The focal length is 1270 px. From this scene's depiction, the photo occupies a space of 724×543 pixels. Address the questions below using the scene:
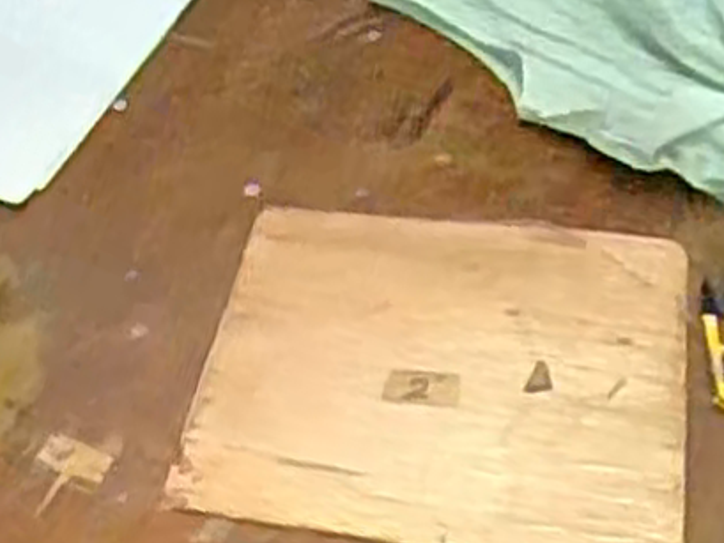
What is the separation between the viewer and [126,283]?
2.735 ft

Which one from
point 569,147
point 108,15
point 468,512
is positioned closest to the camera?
point 468,512

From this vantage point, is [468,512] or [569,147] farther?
[569,147]

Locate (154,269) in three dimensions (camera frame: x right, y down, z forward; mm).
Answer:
(-138, -1, 838)

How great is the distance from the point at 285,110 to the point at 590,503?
0.373 metres

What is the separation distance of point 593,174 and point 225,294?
10.53 inches

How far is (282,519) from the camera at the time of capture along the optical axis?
709 mm

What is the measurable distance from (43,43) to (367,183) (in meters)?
0.357

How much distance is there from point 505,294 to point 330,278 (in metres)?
0.113

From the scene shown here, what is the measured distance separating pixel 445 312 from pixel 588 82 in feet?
0.733

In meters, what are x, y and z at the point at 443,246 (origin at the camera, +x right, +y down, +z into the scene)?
(0.053, -0.016, 0.841)

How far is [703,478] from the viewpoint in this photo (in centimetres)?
72.7

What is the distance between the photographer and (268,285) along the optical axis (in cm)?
82.5

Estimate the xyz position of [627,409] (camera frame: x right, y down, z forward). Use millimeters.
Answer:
(154, 80, 754)

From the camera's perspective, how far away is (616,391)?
76.2 centimetres

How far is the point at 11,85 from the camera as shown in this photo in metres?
1.093

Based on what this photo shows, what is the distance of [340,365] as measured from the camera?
30.62 inches

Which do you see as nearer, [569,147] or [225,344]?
[225,344]

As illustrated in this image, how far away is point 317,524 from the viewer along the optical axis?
2.321 ft

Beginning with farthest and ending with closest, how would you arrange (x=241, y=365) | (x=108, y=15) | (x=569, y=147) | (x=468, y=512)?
(x=108, y=15)
(x=569, y=147)
(x=241, y=365)
(x=468, y=512)

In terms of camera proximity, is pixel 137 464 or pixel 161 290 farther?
pixel 161 290

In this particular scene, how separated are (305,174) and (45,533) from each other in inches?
12.34

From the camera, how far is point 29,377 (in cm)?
78.5
